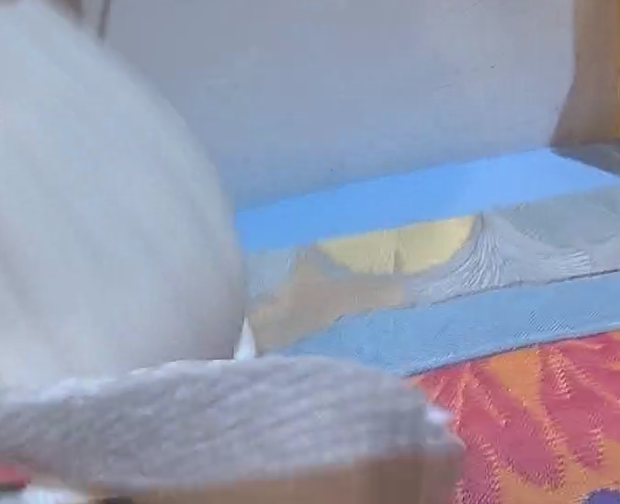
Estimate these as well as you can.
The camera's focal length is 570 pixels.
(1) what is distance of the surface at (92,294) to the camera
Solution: 9.9cm
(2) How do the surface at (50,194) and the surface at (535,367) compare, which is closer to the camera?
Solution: The surface at (50,194)
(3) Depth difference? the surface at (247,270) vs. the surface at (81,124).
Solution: 9.7cm
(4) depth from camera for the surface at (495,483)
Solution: 11.4cm
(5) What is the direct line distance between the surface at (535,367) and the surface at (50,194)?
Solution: 11.7cm
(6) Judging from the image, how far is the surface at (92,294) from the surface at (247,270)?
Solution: 9.9cm
